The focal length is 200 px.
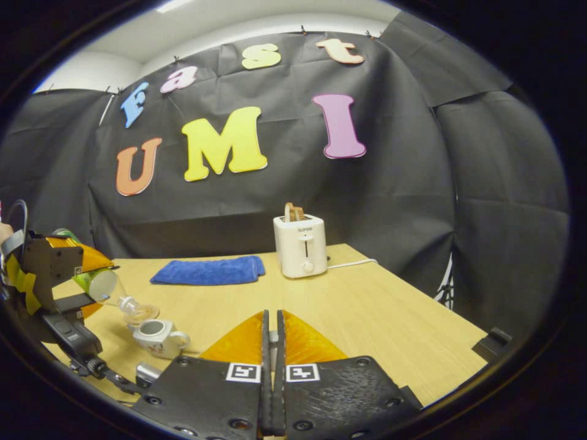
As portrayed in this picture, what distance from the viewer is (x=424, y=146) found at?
0.625 m

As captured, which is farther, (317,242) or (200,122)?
(200,122)

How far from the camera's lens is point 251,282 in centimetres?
51.9

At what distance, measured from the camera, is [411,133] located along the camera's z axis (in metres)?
0.628

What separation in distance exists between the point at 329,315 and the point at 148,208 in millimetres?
921

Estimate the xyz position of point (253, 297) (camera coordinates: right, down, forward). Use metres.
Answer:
(-0.091, 0.205, 0.435)

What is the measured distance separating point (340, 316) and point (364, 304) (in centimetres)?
6.9

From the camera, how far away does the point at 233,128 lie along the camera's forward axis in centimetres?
73.2

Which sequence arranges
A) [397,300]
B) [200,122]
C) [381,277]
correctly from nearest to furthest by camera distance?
[397,300] < [381,277] < [200,122]

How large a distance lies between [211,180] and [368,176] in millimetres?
614

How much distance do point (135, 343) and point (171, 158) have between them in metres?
0.850

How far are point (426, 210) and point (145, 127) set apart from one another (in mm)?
1401

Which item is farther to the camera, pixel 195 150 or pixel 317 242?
pixel 195 150

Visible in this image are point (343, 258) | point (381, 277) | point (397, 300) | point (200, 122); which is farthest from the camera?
point (200, 122)

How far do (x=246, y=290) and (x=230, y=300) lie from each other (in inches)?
2.45

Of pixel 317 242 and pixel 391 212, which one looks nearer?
pixel 317 242

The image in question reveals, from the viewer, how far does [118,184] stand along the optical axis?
2.547 ft

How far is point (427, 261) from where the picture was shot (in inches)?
27.17

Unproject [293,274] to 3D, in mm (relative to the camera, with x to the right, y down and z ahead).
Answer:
(3, 165, 522)

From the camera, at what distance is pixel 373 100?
0.643 m

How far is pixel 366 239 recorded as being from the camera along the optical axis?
2.476 feet

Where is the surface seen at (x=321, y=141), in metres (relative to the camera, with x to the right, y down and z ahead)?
(0.111, -0.333, 0.698)

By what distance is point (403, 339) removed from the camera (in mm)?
223
